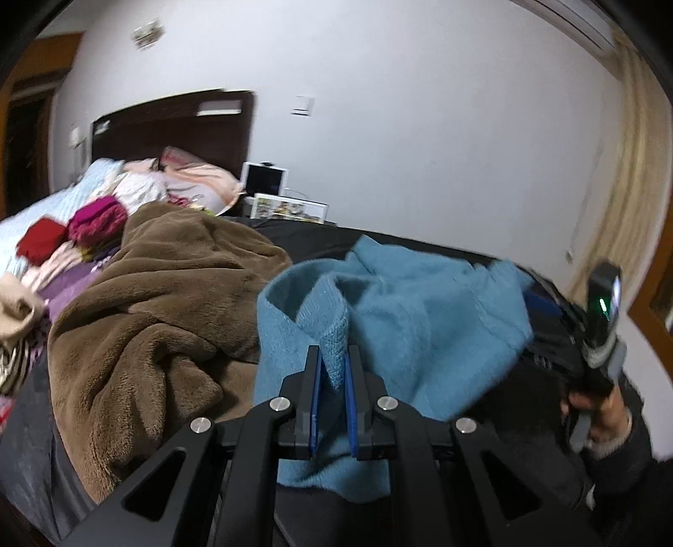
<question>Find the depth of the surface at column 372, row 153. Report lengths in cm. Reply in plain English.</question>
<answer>The camera's distance to the surface at column 372, row 153 comes out to 103.7 cm.</answer>
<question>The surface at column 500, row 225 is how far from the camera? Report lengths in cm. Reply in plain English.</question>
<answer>The z-distance from the camera to the surface at column 500, row 225 is 103.8 cm.</answer>
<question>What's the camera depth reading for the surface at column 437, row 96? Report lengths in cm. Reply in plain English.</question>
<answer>Looking through the camera, the surface at column 437, row 96 is about 83.0 cm away.</answer>
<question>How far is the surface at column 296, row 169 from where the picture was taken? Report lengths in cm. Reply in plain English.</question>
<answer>The camera sees the surface at column 296, row 169 at a depth of 113.9 cm.</answer>
